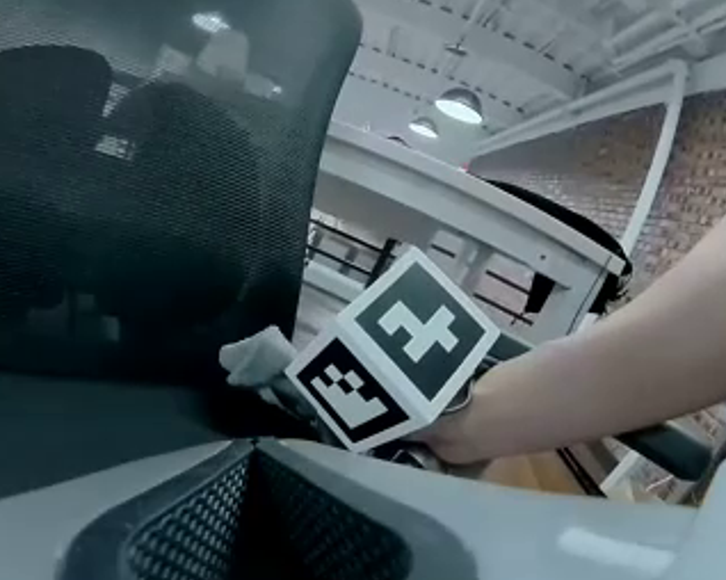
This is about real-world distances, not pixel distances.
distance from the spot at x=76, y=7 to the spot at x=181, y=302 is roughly 0.312 m
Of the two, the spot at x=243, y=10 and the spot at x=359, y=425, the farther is the spot at x=243, y=10.
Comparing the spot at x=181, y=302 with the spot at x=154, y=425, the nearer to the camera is the spot at x=154, y=425.
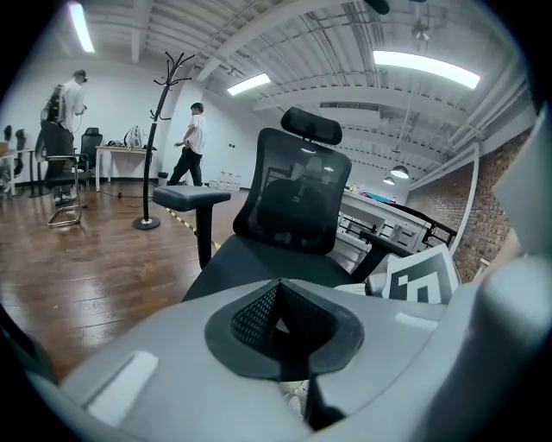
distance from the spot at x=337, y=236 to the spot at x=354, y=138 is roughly 3.275 m
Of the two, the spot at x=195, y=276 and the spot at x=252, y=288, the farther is the spot at x=195, y=276.
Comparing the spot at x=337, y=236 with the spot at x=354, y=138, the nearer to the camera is the spot at x=337, y=236.
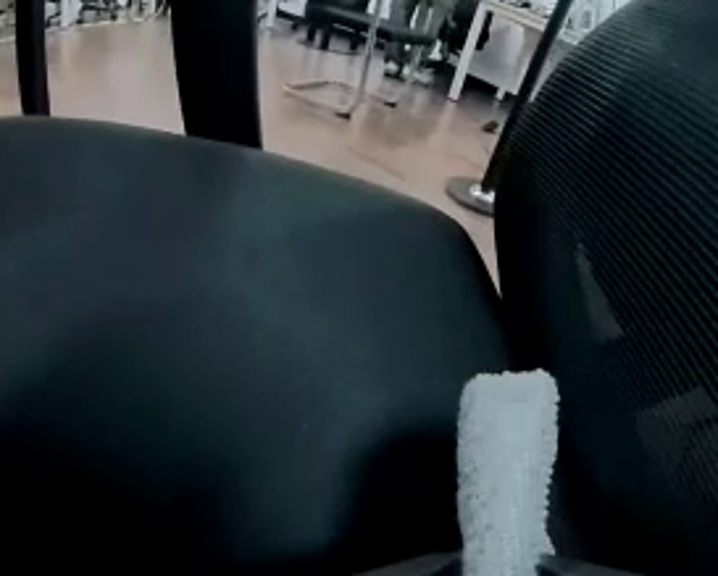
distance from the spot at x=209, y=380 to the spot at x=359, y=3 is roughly 2.127 m
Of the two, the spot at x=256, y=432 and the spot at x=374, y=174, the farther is the spot at x=374, y=174.
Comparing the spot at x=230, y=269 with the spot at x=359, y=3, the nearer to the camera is the spot at x=230, y=269.
